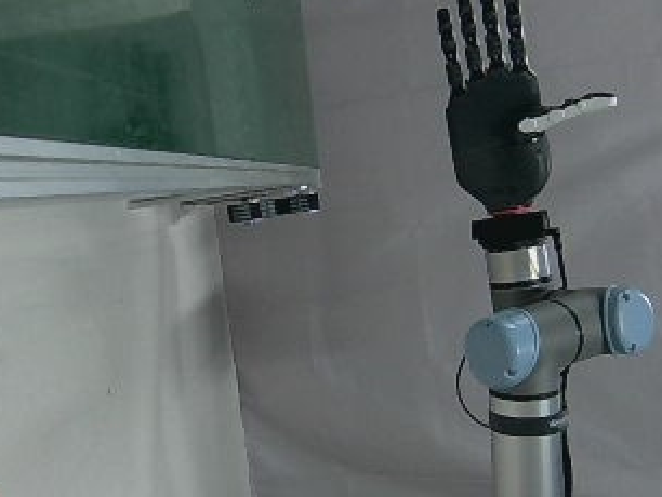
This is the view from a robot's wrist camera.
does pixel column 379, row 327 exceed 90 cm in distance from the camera yes
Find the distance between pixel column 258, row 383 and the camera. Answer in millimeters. 1561 mm, roughly.
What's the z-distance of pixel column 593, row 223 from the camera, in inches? Looks like 58.5 in.
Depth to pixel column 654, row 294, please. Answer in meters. Approximately 1.484 m.
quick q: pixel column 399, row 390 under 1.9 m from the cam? yes
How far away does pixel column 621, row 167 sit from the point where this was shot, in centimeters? I'd estimate 147.7 cm.
